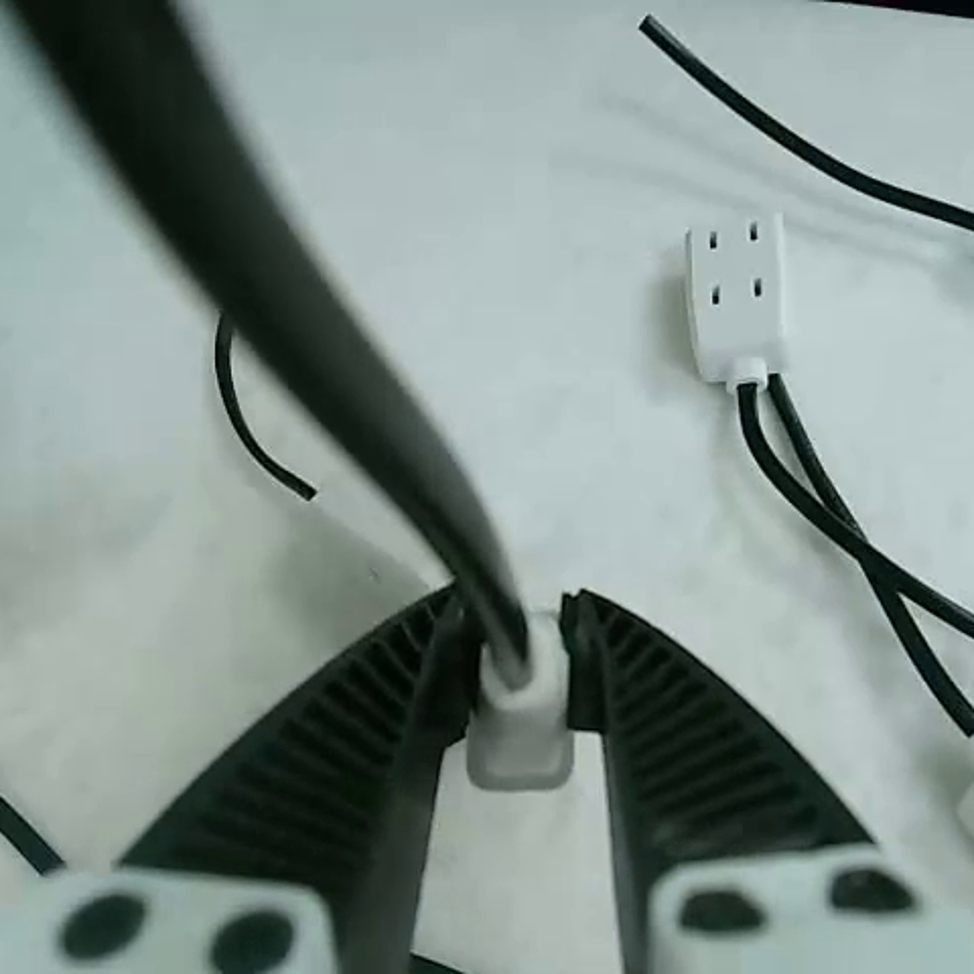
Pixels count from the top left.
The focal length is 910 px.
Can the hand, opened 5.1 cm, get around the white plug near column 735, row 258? Yes
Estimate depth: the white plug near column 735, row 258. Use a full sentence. From the lens, the white plug near column 735, row 258 is about 26.2 cm away.
